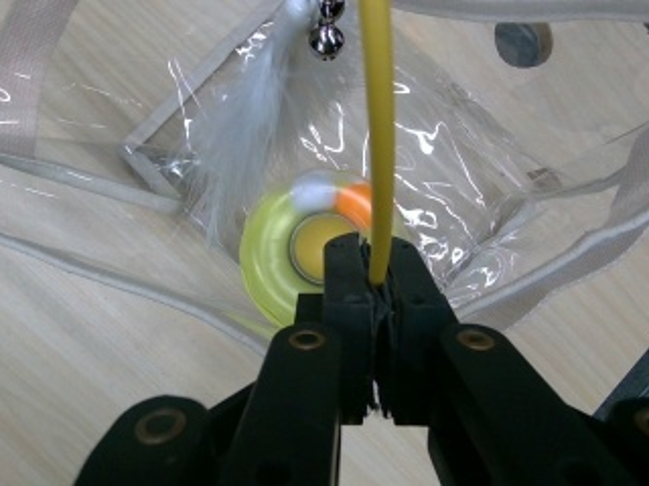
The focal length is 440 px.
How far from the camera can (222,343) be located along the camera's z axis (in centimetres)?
31.4

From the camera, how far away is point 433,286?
8.7 cm

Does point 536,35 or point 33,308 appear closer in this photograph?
point 33,308

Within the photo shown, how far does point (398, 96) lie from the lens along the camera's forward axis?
0.329 meters

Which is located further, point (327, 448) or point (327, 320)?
point (327, 320)

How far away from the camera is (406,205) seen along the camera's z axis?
32.9cm

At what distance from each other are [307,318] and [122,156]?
264mm

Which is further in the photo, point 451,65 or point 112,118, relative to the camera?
point 451,65

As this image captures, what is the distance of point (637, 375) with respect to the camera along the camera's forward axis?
3.482 ft

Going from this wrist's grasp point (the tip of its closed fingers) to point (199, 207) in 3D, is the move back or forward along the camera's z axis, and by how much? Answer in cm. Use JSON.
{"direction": "forward", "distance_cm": 19.8}

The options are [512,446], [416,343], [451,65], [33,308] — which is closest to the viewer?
[512,446]

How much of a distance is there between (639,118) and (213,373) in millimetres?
390

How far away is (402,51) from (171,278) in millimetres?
237

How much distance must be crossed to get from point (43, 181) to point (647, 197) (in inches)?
13.58

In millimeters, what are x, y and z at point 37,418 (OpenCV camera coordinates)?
(-196, 120, 301)

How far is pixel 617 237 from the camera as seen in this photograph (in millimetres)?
139

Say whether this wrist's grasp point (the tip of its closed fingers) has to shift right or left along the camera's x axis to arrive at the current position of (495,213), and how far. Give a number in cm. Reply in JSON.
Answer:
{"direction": "right", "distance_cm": 12.1}

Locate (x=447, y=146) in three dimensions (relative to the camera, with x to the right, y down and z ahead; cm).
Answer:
(9.3, -7.3, 33.3)

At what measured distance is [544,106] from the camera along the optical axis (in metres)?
0.344

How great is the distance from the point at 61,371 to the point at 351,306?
0.979ft

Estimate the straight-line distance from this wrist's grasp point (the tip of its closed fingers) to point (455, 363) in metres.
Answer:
0.049

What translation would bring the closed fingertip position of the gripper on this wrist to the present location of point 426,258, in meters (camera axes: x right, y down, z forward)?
(0.067, 0.005, 0.217)

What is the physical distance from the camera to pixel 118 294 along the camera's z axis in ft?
1.004

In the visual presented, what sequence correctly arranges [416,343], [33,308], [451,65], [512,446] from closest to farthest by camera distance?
[512,446] → [416,343] → [33,308] → [451,65]

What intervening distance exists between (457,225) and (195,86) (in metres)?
0.216

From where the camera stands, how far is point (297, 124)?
0.318 meters

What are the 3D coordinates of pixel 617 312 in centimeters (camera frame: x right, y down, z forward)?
(23.6, 5.6, 35.1)
